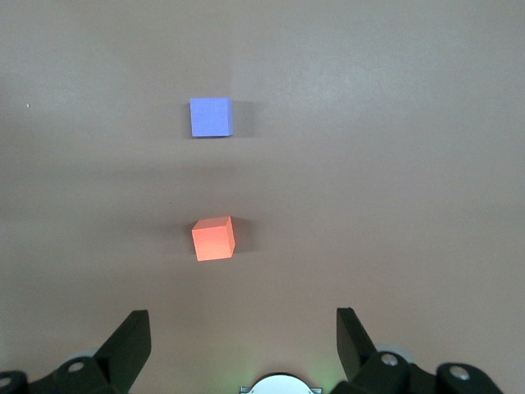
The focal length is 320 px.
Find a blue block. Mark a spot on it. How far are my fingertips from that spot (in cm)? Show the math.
Where the fingertips would meet: pixel (243, 313), depth ≈ 16.4 cm
Blue block: pixel (212, 119), depth ≈ 50.9 cm
Forward = object depth - fingertip depth = 50.9 - 16.4 = 34.5 cm
Right of the fingertips ≈ -7.3 cm
Down from the fingertips ≈ -18.6 cm
Straight-line distance = sqrt(forward^2 + right^2 + down^2) = sqrt(34.5^2 + (-7.3)^2 + (-18.6)^2) = 39.9 cm
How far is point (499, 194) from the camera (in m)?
0.588
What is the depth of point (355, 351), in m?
0.116
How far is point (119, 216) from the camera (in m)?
0.616
